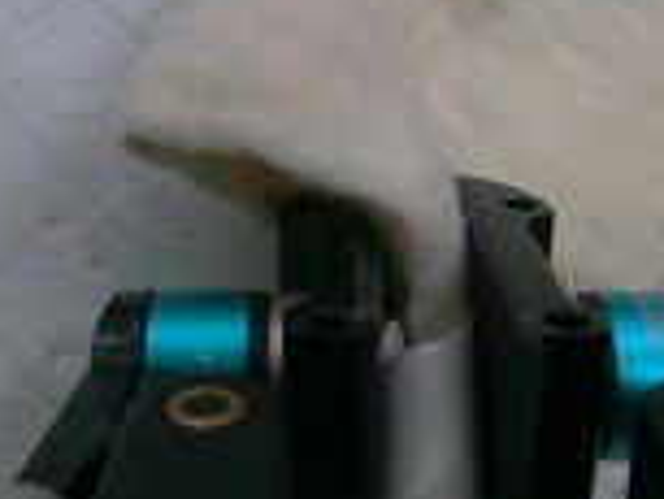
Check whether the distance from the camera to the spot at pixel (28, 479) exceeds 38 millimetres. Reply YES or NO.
YES.

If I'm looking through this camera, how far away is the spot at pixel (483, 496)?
89 millimetres.

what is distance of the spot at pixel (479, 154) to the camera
104 millimetres.

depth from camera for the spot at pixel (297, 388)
79 millimetres.

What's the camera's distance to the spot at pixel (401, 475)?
87 millimetres.

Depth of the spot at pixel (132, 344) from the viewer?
80 millimetres.

